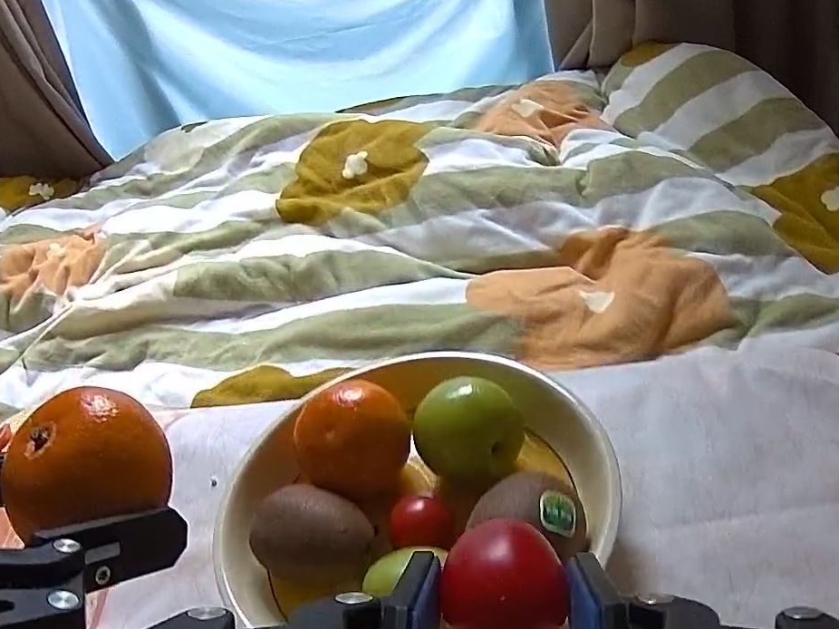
The width across the large green apple at (467, 421) works out to 2.2 inches.
A straight line from the large green apple at (467, 421) to the red fruit at (501, 585) would be 7.7 inches long.
Comparing the red fruit at (501, 585) and the bowl, the more distant object is the bowl.
The large green apple at (467, 421) sits 12.8 inches from the camera.
